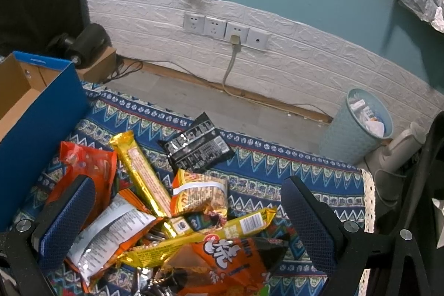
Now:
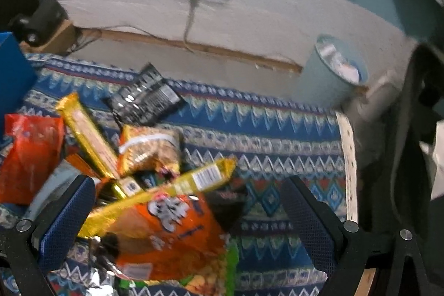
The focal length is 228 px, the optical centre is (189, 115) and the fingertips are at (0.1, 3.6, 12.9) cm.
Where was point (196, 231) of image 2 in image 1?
[243, 269]
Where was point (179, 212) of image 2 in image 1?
[230, 253]
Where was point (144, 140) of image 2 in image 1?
[199, 187]
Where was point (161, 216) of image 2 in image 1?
[216, 255]
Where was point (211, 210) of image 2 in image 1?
[258, 252]
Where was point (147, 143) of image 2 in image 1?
[202, 189]
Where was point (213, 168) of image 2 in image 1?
[257, 216]
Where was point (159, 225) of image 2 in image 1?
[214, 263]
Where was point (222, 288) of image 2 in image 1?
out of view
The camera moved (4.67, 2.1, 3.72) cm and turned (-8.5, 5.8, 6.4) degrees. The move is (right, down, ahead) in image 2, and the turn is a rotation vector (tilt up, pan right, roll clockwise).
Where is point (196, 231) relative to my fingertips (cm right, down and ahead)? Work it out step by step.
Same point in image 1: (243, 269)
Lens distortion: too large to triangulate
Depth by eye ≈ 18.6 cm
Right of the camera ≈ 0.7 cm
Down from the camera ≈ 10.4 cm
Offset = (right, down, depth) - fingertips = (0.7, 10.4, 18.6) - (0.1, 3.6, 12.9) = (0.6, 6.8, 5.7) cm
Between the fingers? no
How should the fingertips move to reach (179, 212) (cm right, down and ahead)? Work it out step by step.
Same point in image 1: (230, 253)
Lens distortion: too large to triangulate
Depth by eye ≈ 19.6 cm
Right of the camera ≈ -0.9 cm
Down from the camera ≈ 8.9 cm
Offset = (right, down, depth) - fingertips = (-0.9, 8.9, 19.6) - (0.1, 3.6, 12.9) = (-1.0, 5.3, 6.7) cm
Between the fingers? no
